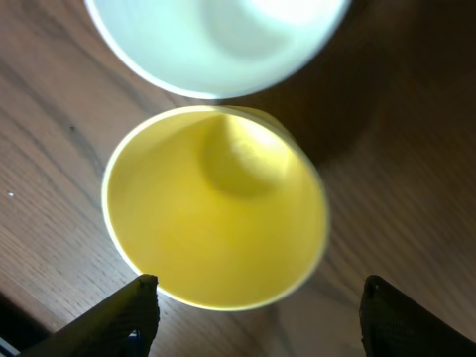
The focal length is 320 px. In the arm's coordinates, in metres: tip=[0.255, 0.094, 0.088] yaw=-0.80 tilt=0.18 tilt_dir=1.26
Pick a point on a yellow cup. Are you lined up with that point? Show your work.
Yellow cup: at (215, 209)
Where the gripper would land: (266, 188)
Error right in the image ~ -0.027 m
Error up in the image ~ -0.007 m
Image right, in the arm's axes = (cos(yaw), sin(yaw)) = (cos(-0.80), sin(-0.80)) = (0.697, -0.717)
Image up, in the arm's axes = (-sin(yaw), cos(yaw)) = (0.717, 0.697)
Move = error right * image right + error up * image up = -0.027 * (0.697, -0.717) + (-0.007) * (0.717, 0.697) = (-0.024, 0.014) m
Goal = tip + move = (0.255, 0.094) + (-0.024, 0.014) = (0.231, 0.108) m
Distance to move = sqrt((-0.024)**2 + 0.014**2) = 0.028 m
Lined up (within 0.02 m)? 0.028 >= 0.02, so no
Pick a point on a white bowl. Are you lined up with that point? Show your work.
White bowl: at (176, 36)
Where the gripper would land: (266, 188)
Error right in the image ~ -0.035 m
Error up in the image ~ 0.077 m
Image right, in the arm's axes = (cos(yaw), sin(yaw)) = (cos(-0.80), sin(-0.80)) = (0.697, -0.717)
Image up, in the arm's axes = (-sin(yaw), cos(yaw)) = (0.717, 0.697)
Move = error right * image right + error up * image up = -0.035 * (0.697, -0.717) + 0.077 * (0.717, 0.697) = (0.031, 0.079) m
Goal = tip + move = (0.255, 0.094) + (0.031, 0.079) = (0.286, 0.173) m
Distance to move = sqrt(0.031**2 + 0.079**2) = 0.085 m
Lined up (within 0.02 m)? 0.085 >= 0.02, so no
